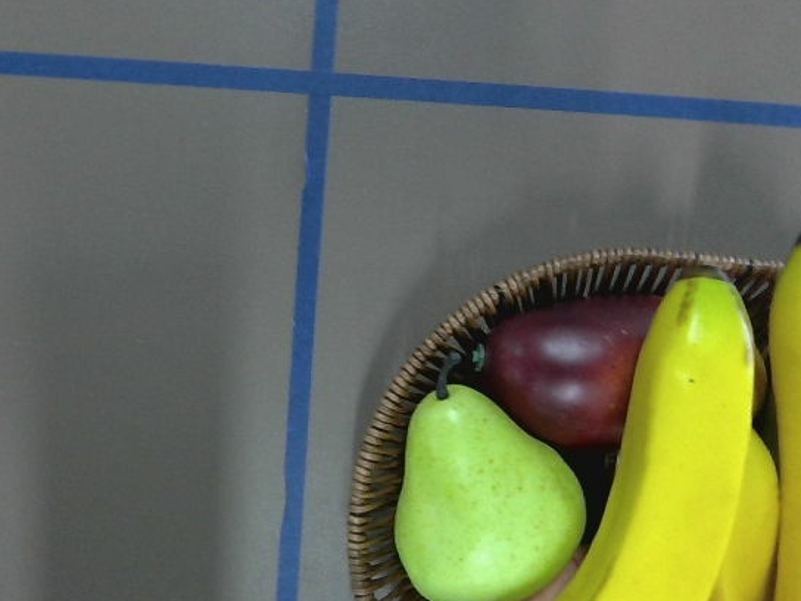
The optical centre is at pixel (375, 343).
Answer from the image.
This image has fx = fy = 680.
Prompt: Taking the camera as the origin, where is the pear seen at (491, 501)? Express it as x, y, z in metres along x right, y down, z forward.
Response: 0.041, 0.057, 0.244

